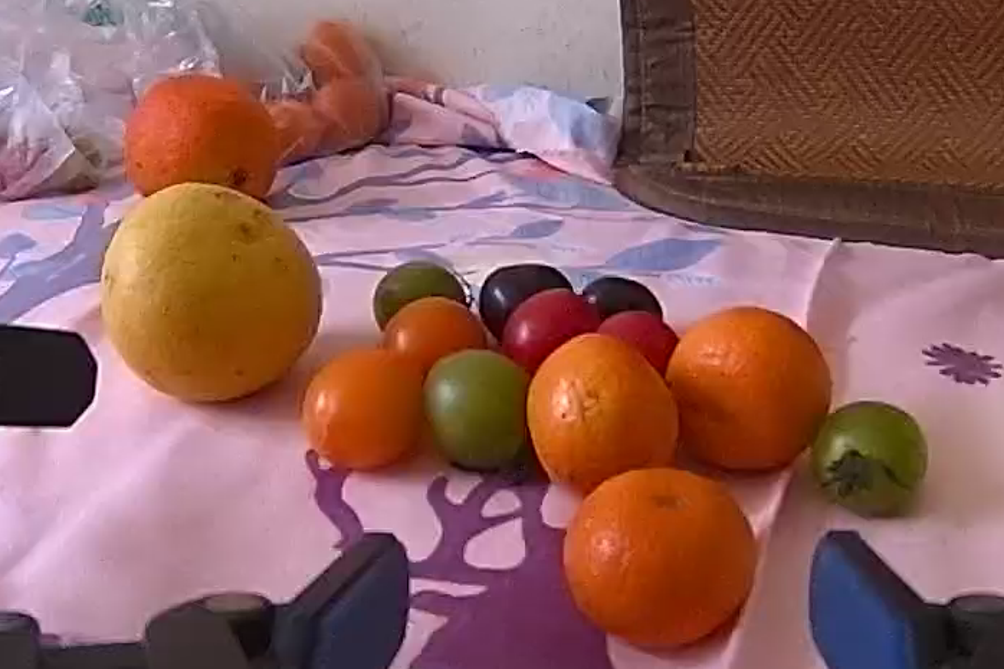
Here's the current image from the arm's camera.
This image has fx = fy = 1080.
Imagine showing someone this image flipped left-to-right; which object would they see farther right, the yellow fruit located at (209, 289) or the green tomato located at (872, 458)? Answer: the yellow fruit
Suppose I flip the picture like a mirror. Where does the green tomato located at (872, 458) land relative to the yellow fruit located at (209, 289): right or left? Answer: left
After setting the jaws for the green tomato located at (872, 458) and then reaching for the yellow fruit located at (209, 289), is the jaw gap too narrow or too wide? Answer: too narrow
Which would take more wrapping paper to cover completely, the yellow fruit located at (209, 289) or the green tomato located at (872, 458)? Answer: the yellow fruit
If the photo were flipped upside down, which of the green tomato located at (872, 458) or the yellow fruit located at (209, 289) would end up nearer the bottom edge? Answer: the yellow fruit
